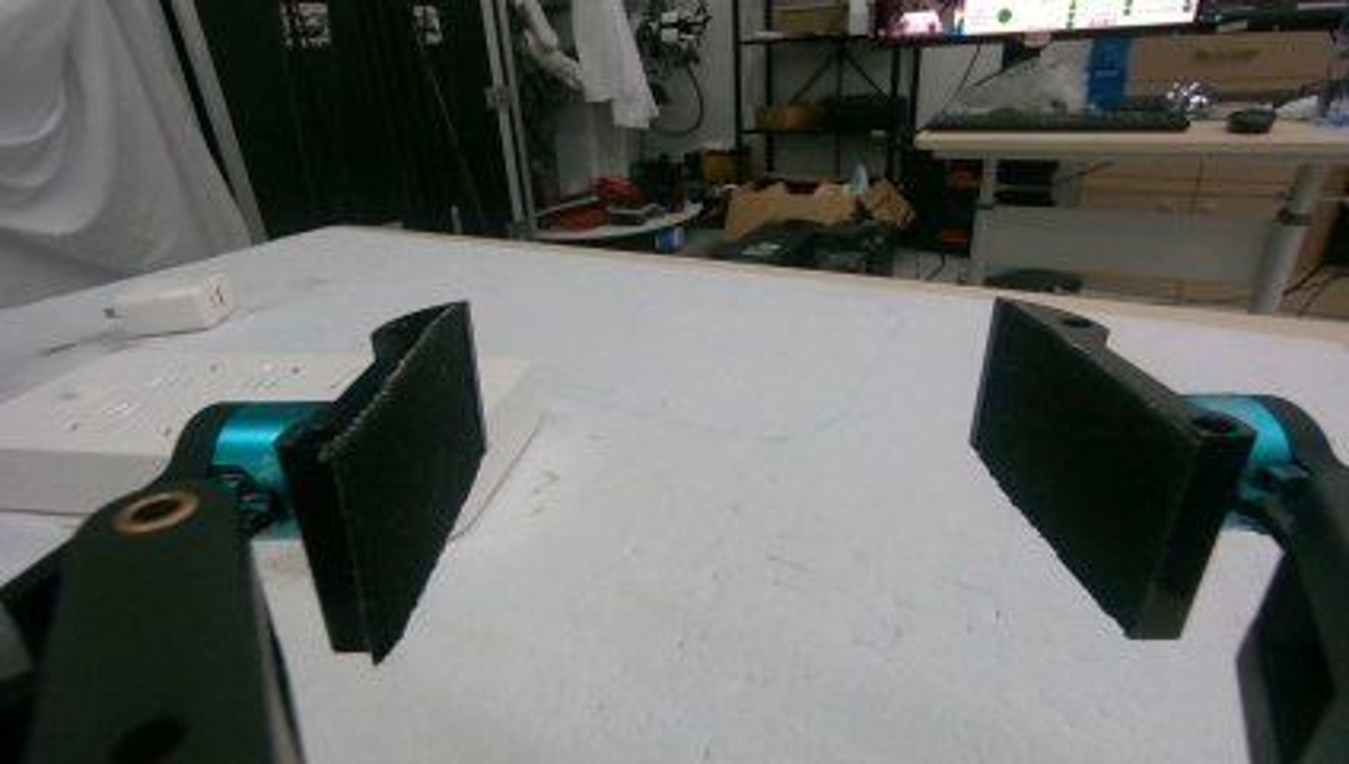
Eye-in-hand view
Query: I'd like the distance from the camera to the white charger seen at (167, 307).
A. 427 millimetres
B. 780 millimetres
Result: A. 427 millimetres
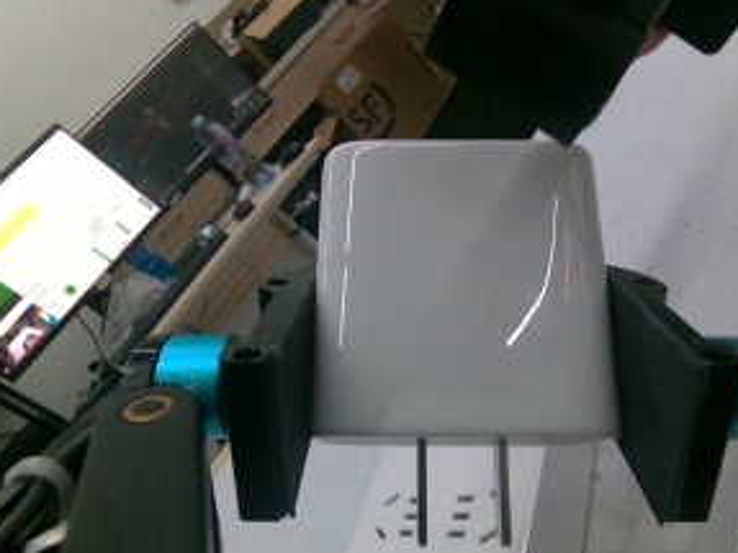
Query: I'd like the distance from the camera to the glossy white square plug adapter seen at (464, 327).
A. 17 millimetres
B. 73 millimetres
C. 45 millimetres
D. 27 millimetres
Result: B. 73 millimetres
